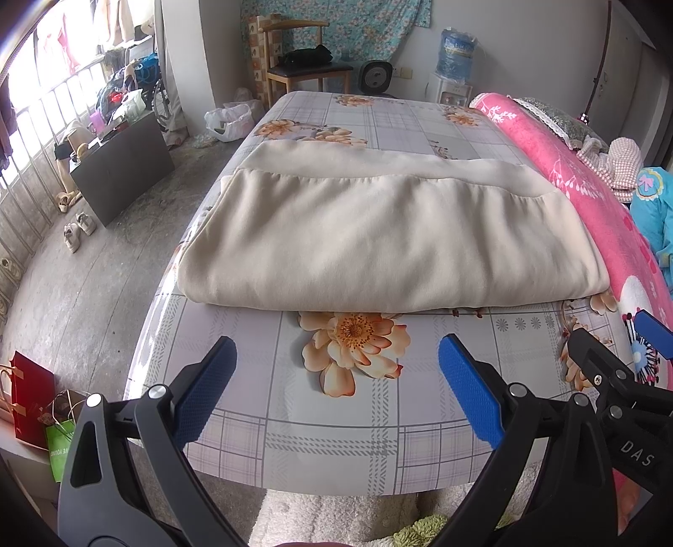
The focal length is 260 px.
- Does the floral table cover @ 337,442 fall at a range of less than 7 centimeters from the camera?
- No
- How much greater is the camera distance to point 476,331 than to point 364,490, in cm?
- 7.5 centimeters
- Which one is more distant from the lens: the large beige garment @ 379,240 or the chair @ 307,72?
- The chair
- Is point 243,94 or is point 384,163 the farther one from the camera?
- Point 243,94
